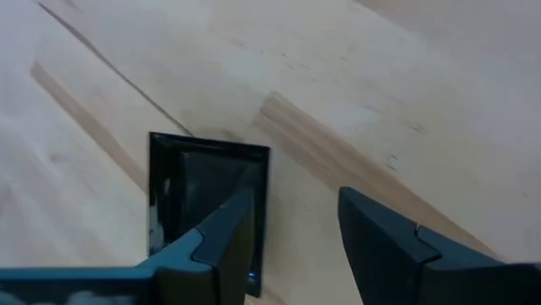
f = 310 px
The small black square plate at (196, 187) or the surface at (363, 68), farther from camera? The small black square plate at (196, 187)
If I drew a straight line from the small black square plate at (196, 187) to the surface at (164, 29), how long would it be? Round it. ~0.08m
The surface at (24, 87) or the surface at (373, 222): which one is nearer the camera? The surface at (373, 222)
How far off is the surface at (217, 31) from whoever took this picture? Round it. ~0.14m
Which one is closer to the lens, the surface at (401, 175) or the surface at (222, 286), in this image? The surface at (222, 286)
